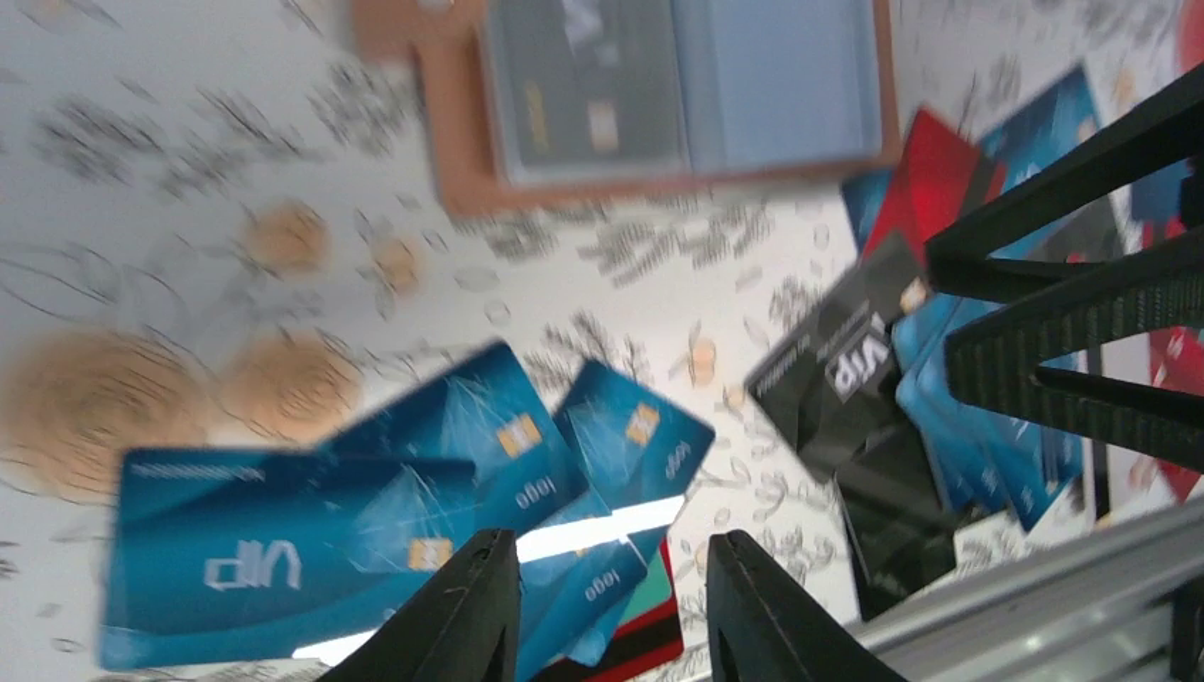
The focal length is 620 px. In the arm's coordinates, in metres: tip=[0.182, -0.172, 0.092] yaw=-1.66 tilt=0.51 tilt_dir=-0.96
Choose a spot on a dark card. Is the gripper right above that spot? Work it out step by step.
Dark card: at (575, 85)
Spot straight below the gripper: (496, 429)
Error right in the image: about 0.026 m
Error up in the image: about 0.098 m
Image right, in the arm's axes = (cos(yaw), sin(yaw)) = (cos(-1.66), sin(-1.66)) = (-0.089, -0.996)
Image up, in the arm's axes = (-sin(yaw), cos(yaw)) = (0.996, -0.089)
Move = error right * image right + error up * image up = 0.026 * (-0.089, -0.996) + 0.098 * (0.996, -0.089) = (0.095, -0.035) m
Target = tip + move = (0.182, -0.172) + (0.095, -0.035) = (0.277, -0.207) m
Length of the move = sqrt(0.095^2 + (-0.035)^2) = 0.101 m
Lined up (within 0.02 m)? 0.101 >= 0.02, so no
